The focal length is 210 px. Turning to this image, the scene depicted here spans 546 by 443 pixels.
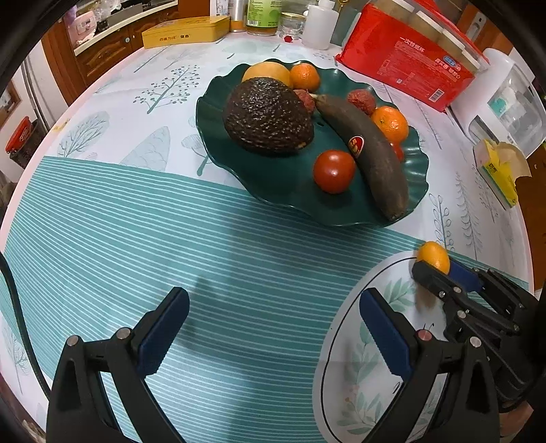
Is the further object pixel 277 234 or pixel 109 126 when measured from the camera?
pixel 109 126

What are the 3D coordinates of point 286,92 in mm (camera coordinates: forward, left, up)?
(127, -11, 100)

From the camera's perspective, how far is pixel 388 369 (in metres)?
0.119

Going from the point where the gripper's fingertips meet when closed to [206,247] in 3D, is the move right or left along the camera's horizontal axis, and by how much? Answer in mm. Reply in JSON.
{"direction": "left", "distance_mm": 44}

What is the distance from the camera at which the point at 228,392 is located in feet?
0.342

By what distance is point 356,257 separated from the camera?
149 mm

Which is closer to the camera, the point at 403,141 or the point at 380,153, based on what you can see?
the point at 380,153

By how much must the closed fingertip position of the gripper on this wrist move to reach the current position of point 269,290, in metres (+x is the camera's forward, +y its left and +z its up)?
(0.003, 0.001, -0.004)

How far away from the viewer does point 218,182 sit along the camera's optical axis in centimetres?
15.7

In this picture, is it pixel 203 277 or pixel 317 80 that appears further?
pixel 317 80

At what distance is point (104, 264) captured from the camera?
0.120 metres

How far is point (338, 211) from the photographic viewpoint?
143 millimetres

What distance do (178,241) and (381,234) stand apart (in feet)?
0.519

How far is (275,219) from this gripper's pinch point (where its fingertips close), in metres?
0.048

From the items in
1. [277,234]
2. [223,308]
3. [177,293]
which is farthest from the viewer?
[277,234]

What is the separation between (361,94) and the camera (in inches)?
6.52

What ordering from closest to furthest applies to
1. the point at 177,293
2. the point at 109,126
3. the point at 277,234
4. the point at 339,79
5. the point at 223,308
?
the point at 177,293 → the point at 223,308 → the point at 277,234 → the point at 109,126 → the point at 339,79

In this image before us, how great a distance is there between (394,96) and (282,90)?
0.291 meters

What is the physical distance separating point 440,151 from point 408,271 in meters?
0.231

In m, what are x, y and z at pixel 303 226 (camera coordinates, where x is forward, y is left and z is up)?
(0.152, -0.023, 0.003)

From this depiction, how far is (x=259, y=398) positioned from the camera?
0.345 feet

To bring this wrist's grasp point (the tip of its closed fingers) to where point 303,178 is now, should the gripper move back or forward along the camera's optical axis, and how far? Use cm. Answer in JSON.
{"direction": "forward", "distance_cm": 3.1}

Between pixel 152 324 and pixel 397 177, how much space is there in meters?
0.173

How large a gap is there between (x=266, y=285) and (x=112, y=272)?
115 millimetres

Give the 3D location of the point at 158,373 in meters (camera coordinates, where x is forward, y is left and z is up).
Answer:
(0.101, 0.076, -0.096)

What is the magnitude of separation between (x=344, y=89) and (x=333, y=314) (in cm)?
26.4

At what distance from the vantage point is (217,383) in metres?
0.106
